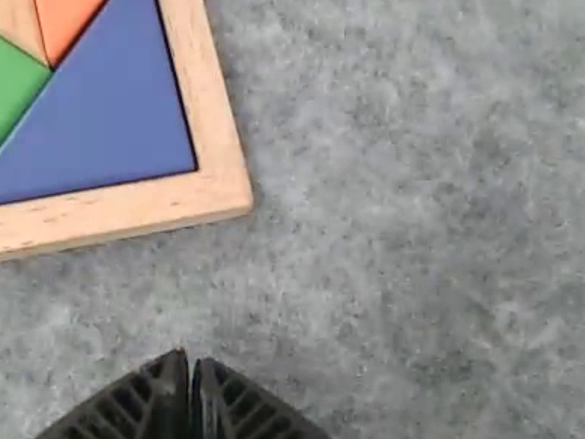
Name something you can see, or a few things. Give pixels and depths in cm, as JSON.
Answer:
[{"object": "tray", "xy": [44, 223], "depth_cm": 13.3}]

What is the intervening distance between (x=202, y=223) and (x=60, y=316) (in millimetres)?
36

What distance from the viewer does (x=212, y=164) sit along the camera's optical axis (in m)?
0.147

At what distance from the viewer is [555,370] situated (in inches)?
6.32

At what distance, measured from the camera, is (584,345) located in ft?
0.539

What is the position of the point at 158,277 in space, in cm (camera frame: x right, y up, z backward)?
(-2.9, -1.2, -14.3)

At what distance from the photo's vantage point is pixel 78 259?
14.0cm

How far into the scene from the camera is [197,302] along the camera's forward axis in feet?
0.473

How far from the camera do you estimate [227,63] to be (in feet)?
0.526

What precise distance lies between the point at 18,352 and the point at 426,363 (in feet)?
0.286

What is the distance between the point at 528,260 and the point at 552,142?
3.1 cm

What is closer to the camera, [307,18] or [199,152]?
[199,152]

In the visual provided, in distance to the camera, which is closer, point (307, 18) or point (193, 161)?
point (193, 161)

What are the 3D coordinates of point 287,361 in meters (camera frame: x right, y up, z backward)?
(-0.001, -0.031, -0.146)

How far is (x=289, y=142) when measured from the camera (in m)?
0.159

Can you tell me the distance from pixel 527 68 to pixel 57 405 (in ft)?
0.451

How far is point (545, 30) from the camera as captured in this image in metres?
0.185
